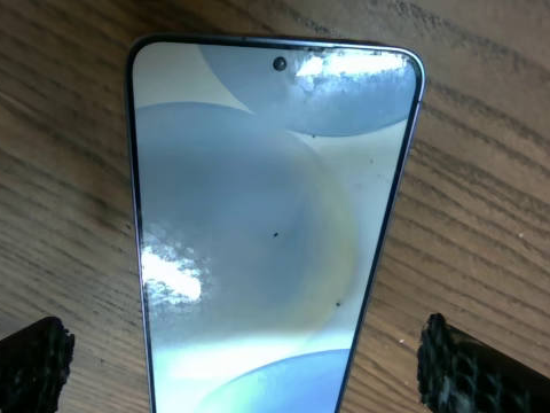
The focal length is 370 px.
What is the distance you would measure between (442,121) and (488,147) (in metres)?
0.019

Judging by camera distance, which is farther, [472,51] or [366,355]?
[366,355]

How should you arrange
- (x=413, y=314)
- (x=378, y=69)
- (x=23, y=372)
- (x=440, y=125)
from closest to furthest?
(x=23, y=372)
(x=378, y=69)
(x=440, y=125)
(x=413, y=314)

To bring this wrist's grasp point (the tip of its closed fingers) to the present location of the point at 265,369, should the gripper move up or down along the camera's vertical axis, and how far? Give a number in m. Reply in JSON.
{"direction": "down", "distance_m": 0.027}

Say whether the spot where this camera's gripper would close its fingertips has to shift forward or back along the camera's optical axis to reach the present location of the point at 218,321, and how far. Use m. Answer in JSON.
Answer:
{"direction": "forward", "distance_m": 0.030}

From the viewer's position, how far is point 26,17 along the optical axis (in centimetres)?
8.7

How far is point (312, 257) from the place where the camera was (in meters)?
0.118

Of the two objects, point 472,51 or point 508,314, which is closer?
point 472,51

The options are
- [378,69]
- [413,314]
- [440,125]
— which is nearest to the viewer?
[378,69]

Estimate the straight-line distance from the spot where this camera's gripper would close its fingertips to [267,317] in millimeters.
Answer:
32

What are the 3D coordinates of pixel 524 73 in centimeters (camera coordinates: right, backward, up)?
(7.2, -11.3, 3.9)

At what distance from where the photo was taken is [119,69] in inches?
3.75

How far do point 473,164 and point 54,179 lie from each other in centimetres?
13.0

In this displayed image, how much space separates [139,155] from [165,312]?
5.4 cm

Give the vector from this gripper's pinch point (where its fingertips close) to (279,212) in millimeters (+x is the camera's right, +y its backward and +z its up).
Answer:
(9, -14, 32)

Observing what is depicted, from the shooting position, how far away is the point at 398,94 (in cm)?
9.9

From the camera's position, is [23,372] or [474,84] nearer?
[23,372]

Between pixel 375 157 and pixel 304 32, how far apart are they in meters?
0.039

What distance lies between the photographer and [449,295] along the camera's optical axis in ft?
0.479

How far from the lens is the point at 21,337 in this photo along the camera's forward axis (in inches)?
2.99

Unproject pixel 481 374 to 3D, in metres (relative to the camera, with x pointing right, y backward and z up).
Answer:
(0.041, -0.076, -0.033)

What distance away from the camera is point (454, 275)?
14.2 cm

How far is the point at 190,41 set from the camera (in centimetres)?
8.8

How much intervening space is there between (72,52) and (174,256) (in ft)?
0.204

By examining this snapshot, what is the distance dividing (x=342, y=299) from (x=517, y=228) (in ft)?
0.224

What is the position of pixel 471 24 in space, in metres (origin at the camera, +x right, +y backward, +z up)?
(0.053, -0.104, 0.049)

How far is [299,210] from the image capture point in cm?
11.0
